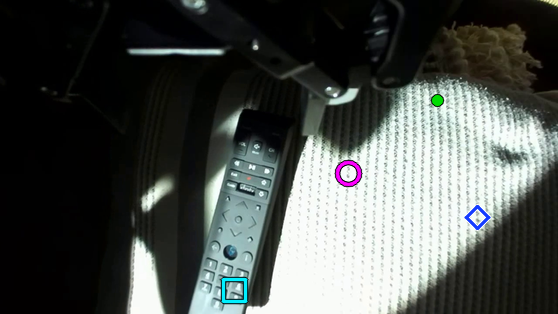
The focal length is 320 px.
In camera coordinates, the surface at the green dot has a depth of 10 inches.
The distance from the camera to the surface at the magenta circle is 10 inches.
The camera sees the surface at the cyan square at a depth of 9 inches.
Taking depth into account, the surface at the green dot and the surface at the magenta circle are 4 inches apart.
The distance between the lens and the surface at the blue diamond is 10 inches.
